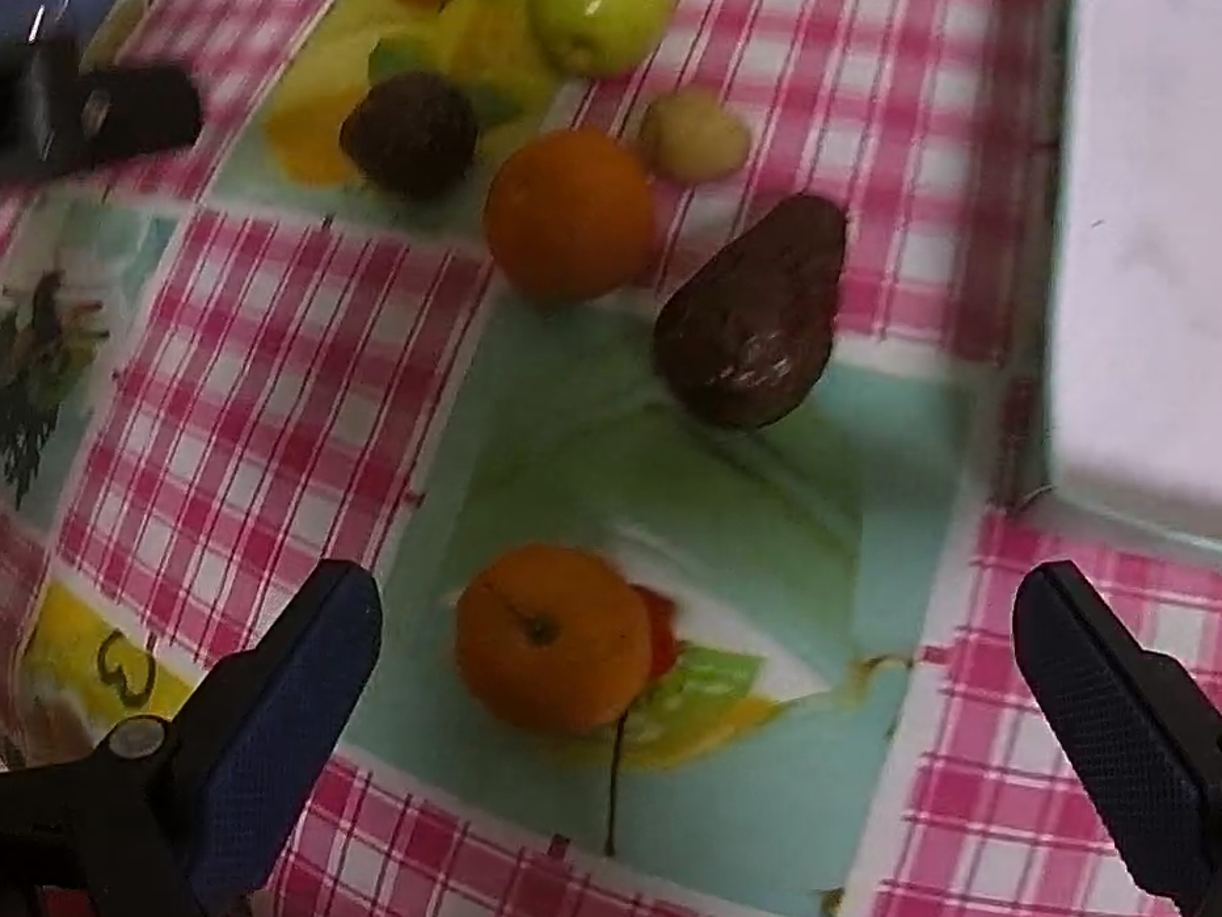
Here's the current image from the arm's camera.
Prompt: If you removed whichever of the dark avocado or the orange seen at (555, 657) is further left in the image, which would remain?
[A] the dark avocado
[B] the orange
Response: A

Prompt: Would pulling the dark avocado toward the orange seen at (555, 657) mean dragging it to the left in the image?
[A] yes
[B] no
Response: A

